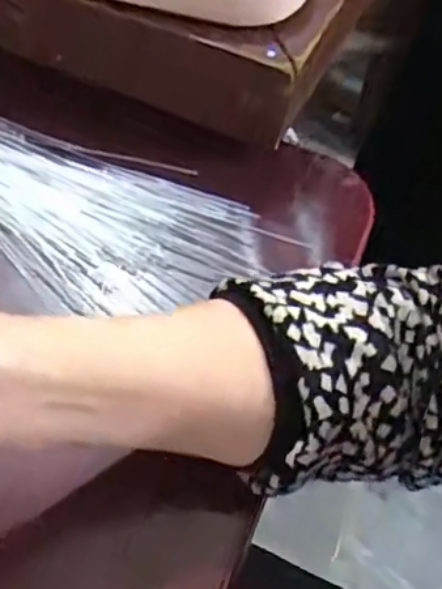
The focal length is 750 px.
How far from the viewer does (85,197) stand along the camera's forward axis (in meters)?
0.451

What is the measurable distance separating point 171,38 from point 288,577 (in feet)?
1.327

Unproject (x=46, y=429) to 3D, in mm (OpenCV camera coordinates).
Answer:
(-69, 53, 294)

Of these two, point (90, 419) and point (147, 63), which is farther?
point (147, 63)

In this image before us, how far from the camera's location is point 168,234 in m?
0.444

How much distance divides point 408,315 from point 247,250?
12.0 centimetres

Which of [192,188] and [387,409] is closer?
[387,409]

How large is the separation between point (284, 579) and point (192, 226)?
0.298 m

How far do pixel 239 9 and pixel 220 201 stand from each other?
0.110 m

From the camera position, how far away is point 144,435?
0.314m

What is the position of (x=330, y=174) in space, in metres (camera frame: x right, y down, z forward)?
(0.068, -0.076, 0.485)

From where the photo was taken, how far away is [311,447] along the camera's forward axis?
31.9 cm

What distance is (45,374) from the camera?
0.283 m

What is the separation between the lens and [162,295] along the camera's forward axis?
0.420m

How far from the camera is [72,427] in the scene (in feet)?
0.984

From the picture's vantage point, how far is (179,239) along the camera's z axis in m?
0.443

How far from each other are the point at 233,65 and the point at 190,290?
132 millimetres

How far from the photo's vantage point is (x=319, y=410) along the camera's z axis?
1.045 ft

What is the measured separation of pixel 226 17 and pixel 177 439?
24.9cm

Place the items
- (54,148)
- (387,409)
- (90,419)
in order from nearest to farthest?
(90,419)
(387,409)
(54,148)

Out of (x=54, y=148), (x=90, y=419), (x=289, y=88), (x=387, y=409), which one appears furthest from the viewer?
(x=54, y=148)

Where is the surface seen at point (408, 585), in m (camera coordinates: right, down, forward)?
(0.262, 0.412, 1.100)
